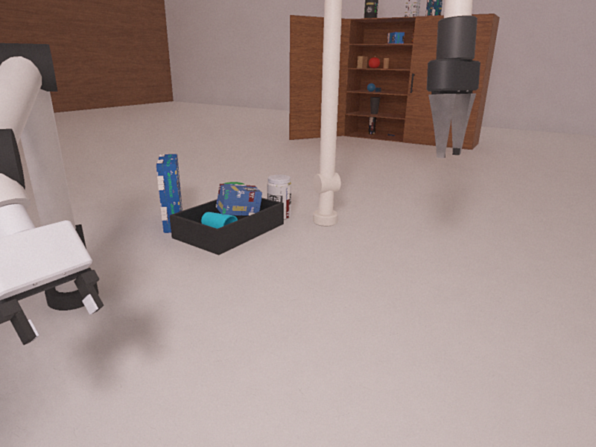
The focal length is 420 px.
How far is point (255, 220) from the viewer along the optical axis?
127.4 cm

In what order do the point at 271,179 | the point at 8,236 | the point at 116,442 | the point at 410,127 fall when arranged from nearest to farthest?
the point at 8,236 → the point at 116,442 → the point at 271,179 → the point at 410,127

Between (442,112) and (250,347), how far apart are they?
22.85 inches

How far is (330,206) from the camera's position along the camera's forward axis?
54.46 inches

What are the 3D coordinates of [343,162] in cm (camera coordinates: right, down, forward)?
(24.7, -33.2, 227.3)

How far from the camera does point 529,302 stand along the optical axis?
96.3 cm

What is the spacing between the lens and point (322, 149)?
1321 millimetres

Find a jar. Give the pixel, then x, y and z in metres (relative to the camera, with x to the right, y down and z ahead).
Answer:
(280, 191), at (-0.058, -0.105, 1.392)

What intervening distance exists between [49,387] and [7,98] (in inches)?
18.07

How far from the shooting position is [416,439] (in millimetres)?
610

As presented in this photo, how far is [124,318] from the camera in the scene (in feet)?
2.898

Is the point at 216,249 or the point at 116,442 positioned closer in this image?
the point at 116,442

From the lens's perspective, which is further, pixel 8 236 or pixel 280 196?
pixel 280 196

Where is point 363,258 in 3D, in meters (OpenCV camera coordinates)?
(0.181, 0.096, 1.169)

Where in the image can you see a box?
(238, 200)

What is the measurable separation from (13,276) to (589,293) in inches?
45.29

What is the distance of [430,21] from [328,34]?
164.4 cm

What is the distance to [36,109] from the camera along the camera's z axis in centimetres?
73.6

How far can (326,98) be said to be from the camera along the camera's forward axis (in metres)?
1.260
